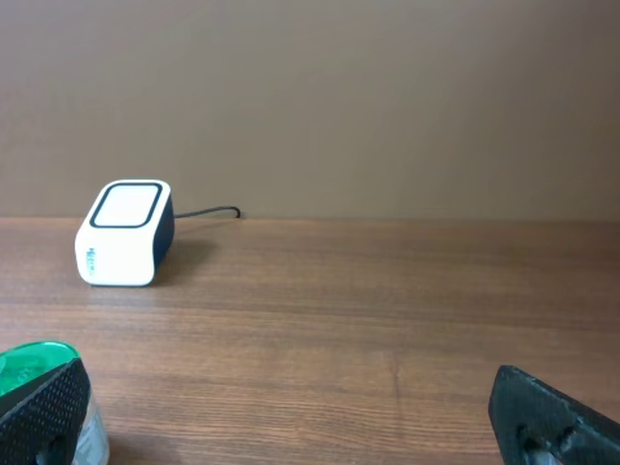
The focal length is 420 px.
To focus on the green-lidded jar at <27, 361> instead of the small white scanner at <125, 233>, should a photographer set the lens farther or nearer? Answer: Nearer.
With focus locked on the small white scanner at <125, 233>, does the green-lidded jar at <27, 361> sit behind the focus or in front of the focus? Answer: In front of the focus.
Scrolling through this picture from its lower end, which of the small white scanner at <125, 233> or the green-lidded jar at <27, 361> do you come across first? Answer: The green-lidded jar.
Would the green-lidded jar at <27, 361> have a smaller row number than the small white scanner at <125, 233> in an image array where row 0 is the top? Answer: No.
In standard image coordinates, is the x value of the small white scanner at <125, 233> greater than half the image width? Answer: No.
